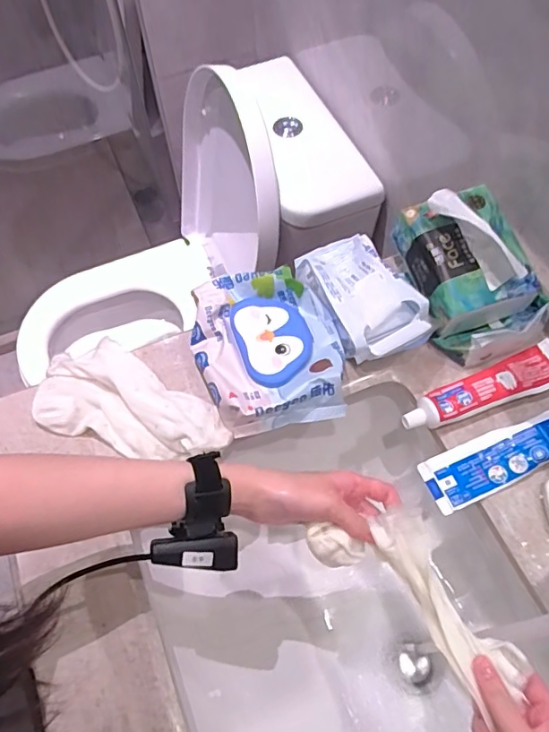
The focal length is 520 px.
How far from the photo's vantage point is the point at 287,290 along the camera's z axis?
54.6 centimetres

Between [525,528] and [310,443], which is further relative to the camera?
[310,443]

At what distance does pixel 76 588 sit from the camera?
1.444 ft

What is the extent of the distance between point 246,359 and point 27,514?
0.802ft

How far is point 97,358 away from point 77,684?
0.993 ft

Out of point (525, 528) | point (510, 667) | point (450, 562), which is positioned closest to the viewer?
point (510, 667)

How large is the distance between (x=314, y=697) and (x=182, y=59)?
1169 millimetres

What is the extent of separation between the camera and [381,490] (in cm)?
44.0

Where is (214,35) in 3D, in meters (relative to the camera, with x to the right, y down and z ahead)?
(-0.123, -0.669, 1.086)

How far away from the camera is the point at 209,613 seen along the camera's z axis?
1.754 feet

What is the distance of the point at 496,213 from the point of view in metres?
0.563

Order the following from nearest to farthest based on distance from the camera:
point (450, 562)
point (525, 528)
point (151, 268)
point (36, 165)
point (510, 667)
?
point (510, 667), point (525, 528), point (450, 562), point (151, 268), point (36, 165)

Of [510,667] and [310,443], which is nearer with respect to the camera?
[510,667]

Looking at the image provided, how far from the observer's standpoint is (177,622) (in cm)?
50.3

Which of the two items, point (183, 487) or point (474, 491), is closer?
point (183, 487)

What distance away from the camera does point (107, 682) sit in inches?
15.97

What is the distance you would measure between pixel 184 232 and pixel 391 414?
2.698ft

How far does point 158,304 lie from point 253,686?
936mm

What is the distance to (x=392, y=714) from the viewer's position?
1.769 ft

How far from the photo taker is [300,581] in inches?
23.67

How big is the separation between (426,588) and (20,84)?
194.9 cm

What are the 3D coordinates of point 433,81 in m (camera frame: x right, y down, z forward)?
(0.197, -0.354, 0.674)

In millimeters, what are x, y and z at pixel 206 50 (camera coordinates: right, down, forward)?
(-142, -648, 1101)
